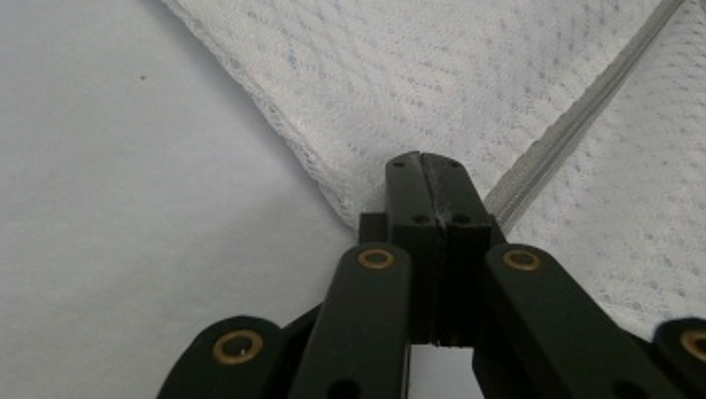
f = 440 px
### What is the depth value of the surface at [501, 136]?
~4.9 inches.

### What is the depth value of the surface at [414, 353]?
~4.1 inches.

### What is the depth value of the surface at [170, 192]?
~3.8 inches.

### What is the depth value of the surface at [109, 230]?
~3.6 inches.

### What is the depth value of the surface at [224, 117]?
~4.1 inches.

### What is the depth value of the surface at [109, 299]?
~3.5 inches.

